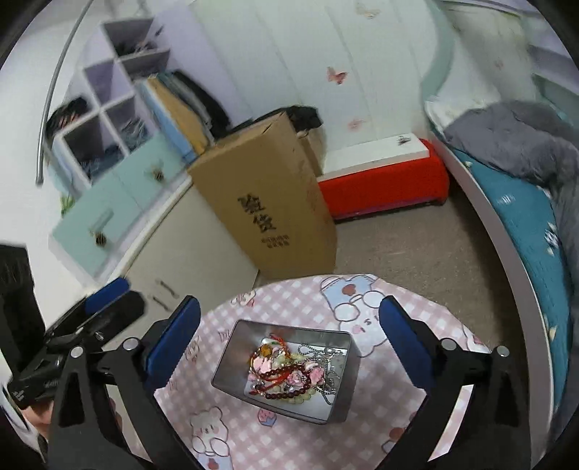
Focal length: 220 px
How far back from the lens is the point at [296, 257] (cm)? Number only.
117.5

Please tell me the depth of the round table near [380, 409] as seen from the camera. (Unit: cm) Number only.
16.8

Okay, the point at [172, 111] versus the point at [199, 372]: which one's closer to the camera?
point at [199, 372]

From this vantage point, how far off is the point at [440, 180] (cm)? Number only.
103.3

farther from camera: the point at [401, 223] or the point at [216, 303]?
point at [401, 223]

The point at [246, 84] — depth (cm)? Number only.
117.3

